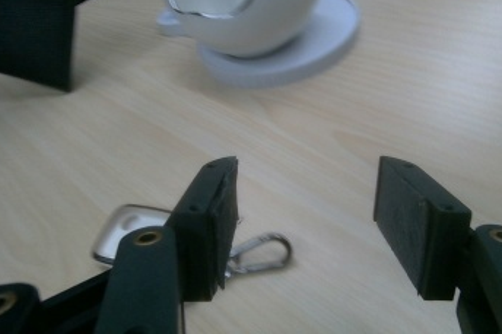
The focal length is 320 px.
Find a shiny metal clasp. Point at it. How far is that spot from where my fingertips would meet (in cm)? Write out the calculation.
Where the fingertips would meet: at (303, 177), depth ≈ 11.2 cm
Shiny metal clasp: at (237, 269), depth ≈ 18.1 cm
Ahead = object depth - fingertip depth = 18.1 - 11.2 = 6.9 cm
Right of the fingertips ≈ -3.2 cm
Down from the fingertips ≈ 5.7 cm
Distance = √(ahead² + right² + down²) = √(6.9² + (-3.2)² + 5.7²) = 9.5 cm
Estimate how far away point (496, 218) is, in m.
0.167
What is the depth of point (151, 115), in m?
0.296
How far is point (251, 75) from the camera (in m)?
0.283
